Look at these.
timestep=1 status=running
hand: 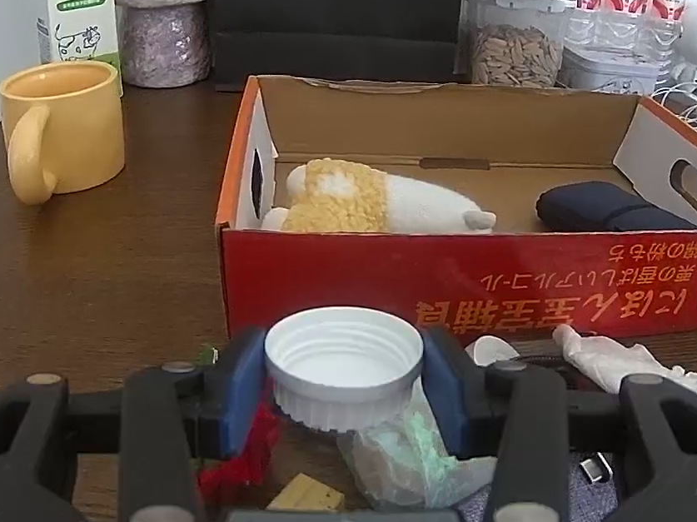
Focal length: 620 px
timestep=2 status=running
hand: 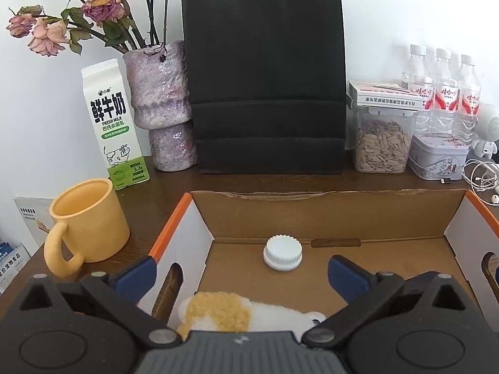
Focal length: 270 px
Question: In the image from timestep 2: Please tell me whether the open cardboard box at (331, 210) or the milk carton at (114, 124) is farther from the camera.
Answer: The milk carton is the farther one.

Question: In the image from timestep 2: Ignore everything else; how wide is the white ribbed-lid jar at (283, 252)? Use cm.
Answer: Approximately 4.1 centimeters.

